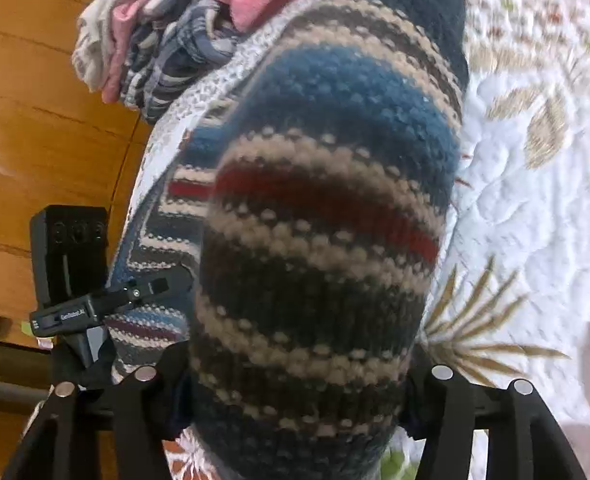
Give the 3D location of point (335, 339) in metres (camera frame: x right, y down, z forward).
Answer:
(0.009, 0.023, 0.064)

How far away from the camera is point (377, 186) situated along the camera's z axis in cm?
6.6

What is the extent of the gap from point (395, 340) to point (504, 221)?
0.270 ft

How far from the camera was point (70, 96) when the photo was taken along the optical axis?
1149 mm

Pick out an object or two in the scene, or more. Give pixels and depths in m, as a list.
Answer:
- sweater [317,224]: 0.065 m

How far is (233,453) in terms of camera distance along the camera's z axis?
2.70 inches

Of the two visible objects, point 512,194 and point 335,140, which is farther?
point 512,194

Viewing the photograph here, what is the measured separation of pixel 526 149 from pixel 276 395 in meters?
0.142

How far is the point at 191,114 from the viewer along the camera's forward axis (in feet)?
1.365

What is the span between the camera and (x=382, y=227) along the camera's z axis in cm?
6.7

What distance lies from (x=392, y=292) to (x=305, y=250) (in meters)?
0.024

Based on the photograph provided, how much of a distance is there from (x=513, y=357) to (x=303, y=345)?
99 mm

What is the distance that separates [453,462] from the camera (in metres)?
0.043

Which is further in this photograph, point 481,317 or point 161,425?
point 481,317

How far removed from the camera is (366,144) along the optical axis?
6.6 centimetres

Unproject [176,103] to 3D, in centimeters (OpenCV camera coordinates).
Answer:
(-23.1, -26.5, 49.9)

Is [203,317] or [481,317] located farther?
[481,317]

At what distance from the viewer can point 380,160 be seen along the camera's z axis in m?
0.067
